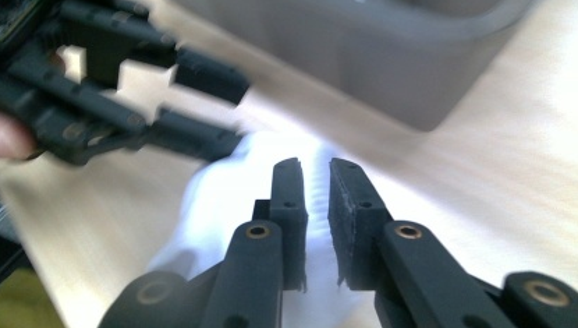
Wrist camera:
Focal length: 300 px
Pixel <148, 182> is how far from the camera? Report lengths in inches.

Around 7.8 inches

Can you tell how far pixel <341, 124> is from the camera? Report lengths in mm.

Around 186 millimeters

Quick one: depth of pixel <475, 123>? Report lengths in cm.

Around 16.8 centimeters

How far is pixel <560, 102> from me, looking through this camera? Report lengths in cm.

Around 16.3 centimeters

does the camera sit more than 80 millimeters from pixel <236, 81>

Yes

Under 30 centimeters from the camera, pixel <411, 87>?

Yes

